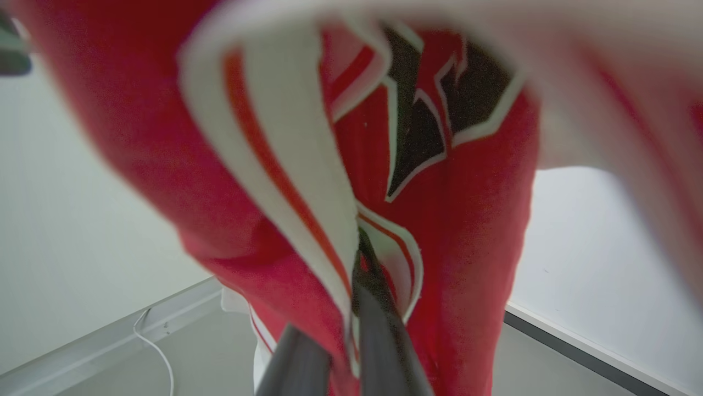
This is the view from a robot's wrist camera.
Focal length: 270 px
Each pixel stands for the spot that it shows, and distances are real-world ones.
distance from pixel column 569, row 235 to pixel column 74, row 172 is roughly 928 mm
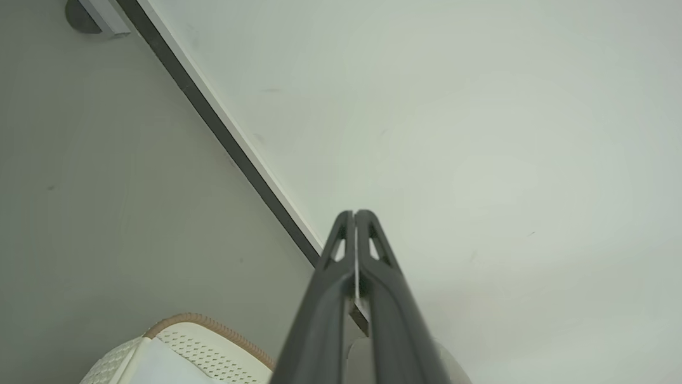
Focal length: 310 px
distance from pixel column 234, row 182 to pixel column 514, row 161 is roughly 668 mm
